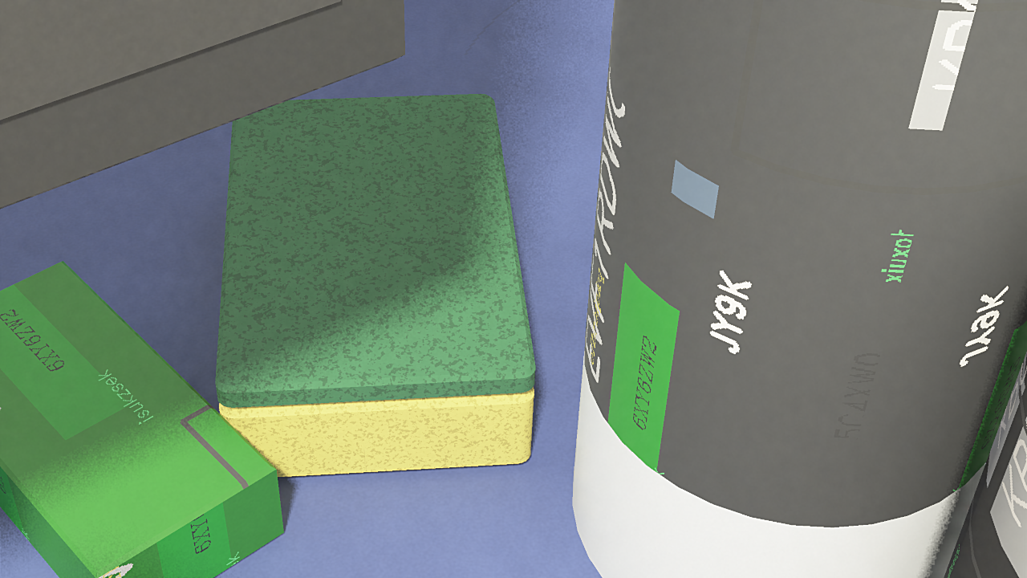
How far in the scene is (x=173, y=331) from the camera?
33.1 cm

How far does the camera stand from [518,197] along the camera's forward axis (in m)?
0.370

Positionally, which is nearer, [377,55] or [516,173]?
[377,55]

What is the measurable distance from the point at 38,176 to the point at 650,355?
10.9 centimetres

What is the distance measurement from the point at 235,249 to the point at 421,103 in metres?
0.065

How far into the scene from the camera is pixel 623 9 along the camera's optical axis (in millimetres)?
216

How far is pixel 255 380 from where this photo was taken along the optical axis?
0.928ft

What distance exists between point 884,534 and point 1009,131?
0.273 ft

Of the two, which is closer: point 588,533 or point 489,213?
point 588,533

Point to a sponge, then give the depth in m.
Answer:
(374, 288), 0.303 m

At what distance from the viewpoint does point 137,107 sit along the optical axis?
0.540 feet

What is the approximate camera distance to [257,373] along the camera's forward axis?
28.4cm

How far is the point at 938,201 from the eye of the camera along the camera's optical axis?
19.9 centimetres

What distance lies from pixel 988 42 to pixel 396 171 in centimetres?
17.1

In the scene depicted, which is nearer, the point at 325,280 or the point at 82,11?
the point at 82,11

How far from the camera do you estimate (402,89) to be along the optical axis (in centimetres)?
40.3

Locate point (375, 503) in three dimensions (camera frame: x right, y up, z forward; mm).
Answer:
(-28, -43, 297)

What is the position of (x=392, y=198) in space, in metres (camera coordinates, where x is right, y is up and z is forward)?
(-0.026, 0.020, 0.324)
